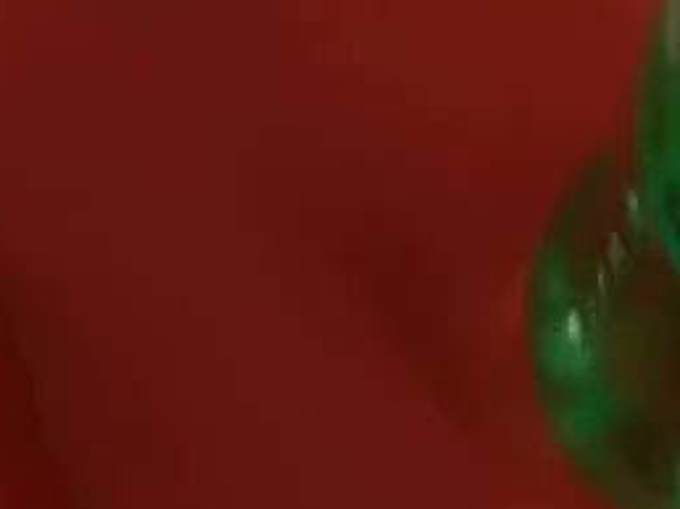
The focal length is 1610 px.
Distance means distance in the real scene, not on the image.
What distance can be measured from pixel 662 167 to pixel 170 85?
0.352ft

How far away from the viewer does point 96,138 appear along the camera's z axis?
0.213m

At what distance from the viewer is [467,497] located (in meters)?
0.206

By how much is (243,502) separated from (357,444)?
0.016 m

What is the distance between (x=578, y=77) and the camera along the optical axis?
218 mm

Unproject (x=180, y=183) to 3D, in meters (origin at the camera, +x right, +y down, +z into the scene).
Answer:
(-0.021, -0.009, 0.214)

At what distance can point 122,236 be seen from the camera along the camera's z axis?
0.211 meters

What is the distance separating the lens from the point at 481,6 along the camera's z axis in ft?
0.725

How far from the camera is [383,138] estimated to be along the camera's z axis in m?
0.216

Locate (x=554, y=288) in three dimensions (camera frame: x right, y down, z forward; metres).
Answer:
(0.026, 0.004, 0.199)

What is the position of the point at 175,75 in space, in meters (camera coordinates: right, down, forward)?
(-0.022, -0.024, 0.218)

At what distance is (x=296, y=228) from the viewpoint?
0.700ft

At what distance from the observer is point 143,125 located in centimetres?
21.6

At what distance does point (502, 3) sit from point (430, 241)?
3.4 centimetres

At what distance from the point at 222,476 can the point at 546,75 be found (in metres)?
0.068

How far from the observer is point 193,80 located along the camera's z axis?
0.715 ft

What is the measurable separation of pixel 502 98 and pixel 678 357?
60 mm

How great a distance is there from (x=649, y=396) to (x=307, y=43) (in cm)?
7.1
